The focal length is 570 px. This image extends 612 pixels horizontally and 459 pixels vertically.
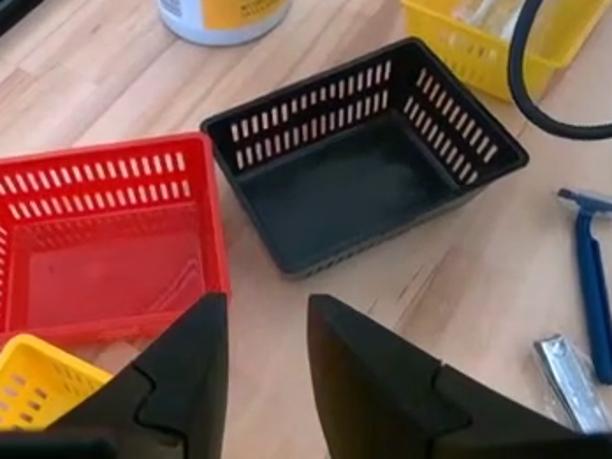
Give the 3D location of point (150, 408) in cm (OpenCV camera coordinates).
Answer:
(-1.8, 2.0, 6.2)

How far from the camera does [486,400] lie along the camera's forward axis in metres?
0.07

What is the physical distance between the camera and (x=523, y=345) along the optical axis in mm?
339

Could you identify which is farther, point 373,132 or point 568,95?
point 568,95

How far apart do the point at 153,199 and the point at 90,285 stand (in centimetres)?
6.7

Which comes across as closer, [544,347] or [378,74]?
[544,347]

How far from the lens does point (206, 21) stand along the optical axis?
0.42m

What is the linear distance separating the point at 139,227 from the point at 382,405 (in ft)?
1.01

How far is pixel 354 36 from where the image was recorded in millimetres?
452

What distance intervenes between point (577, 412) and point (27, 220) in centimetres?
33.2

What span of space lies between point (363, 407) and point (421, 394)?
0.01 meters

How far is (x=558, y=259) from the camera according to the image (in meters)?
0.37

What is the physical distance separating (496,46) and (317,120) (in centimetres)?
12.2

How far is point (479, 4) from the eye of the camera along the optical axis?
427 millimetres

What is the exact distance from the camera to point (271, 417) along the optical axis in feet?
1.01

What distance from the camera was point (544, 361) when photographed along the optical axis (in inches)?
12.86

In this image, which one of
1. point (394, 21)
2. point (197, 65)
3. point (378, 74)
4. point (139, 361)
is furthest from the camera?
point (394, 21)

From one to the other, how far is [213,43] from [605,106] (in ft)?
0.93

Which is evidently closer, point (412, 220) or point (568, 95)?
point (412, 220)

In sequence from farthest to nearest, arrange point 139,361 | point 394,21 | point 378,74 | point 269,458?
point 394,21 → point 378,74 → point 269,458 → point 139,361

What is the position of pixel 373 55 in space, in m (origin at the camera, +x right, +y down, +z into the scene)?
(0.041, -0.110, 0.368)

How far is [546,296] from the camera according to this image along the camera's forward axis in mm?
355

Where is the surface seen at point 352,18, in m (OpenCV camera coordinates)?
(0.035, -0.168, 0.462)
